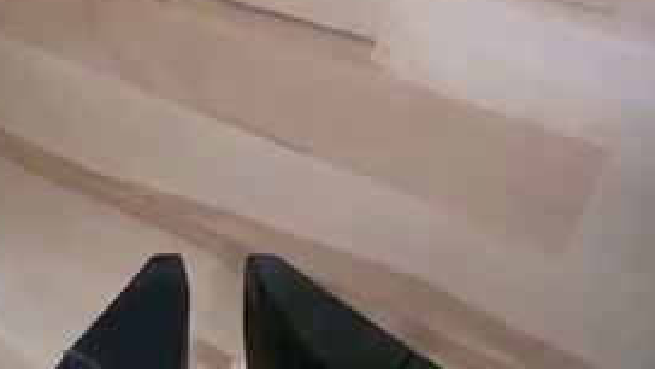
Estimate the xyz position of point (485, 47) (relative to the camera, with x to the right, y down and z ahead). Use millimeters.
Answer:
(62, -56, 337)

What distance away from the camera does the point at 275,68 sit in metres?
0.349

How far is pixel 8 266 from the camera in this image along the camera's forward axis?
34.7 cm

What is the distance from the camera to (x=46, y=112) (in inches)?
14.30

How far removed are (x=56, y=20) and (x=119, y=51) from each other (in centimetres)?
4.2

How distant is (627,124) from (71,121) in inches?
9.20

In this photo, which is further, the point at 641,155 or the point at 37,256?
the point at 37,256

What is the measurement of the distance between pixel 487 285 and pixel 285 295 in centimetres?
23.2

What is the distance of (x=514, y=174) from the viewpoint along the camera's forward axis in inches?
12.69

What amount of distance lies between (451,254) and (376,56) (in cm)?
8.8

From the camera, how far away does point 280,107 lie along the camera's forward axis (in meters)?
0.344

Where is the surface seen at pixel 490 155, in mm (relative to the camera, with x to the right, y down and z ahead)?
(61, -12, 326)

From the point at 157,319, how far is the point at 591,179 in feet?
0.860

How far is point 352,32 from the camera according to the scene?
0.347 metres

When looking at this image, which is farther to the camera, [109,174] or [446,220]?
[109,174]

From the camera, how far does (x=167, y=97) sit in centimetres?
35.4

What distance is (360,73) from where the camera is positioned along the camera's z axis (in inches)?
13.47

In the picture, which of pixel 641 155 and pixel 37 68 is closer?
pixel 641 155

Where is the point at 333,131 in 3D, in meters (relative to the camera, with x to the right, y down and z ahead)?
(0.001, -0.022, 0.338)

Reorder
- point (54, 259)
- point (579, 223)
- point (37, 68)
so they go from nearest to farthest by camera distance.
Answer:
point (579, 223)
point (54, 259)
point (37, 68)

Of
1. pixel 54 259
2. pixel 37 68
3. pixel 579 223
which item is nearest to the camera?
pixel 579 223

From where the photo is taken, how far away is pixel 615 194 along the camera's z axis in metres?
0.315

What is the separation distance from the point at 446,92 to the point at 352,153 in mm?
44
